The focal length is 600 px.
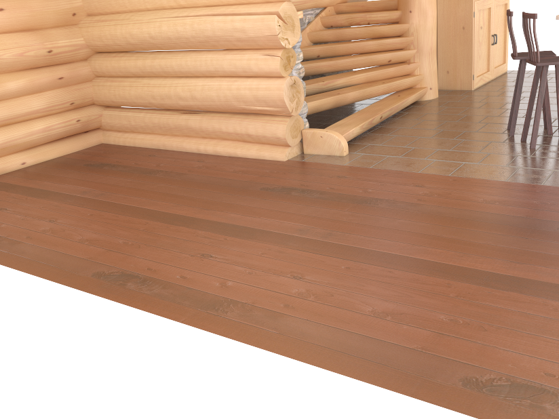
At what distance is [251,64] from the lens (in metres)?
6.38

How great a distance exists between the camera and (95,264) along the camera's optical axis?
4.43m

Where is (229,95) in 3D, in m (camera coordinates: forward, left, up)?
(6.66, 0.55, 1.26)

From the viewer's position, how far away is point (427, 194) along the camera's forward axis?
5.08 metres

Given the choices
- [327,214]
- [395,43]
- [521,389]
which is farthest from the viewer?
[395,43]

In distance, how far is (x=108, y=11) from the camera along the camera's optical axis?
24.9 ft

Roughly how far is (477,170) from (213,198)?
2.48 meters

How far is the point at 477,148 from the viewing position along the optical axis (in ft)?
20.4

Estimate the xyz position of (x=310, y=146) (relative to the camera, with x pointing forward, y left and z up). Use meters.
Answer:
(6.64, -0.34, 0.70)

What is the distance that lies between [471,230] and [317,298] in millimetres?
1399

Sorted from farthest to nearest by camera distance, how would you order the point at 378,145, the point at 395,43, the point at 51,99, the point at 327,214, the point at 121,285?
1. the point at 395,43
2. the point at 51,99
3. the point at 378,145
4. the point at 327,214
5. the point at 121,285

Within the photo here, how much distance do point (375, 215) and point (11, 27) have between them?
5018 mm

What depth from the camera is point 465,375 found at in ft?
9.08

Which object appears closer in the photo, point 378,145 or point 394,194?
point 394,194

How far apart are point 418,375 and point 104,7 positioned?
254 inches

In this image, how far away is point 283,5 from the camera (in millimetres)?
6057

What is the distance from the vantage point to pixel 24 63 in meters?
7.20

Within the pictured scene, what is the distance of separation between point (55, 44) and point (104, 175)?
6.53 feet

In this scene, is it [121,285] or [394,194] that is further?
[394,194]

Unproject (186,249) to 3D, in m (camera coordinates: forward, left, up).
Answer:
(4.52, 0.70, -0.30)

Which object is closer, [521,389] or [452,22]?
[521,389]

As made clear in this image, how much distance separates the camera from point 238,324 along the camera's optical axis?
342 cm

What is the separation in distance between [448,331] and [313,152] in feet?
12.4
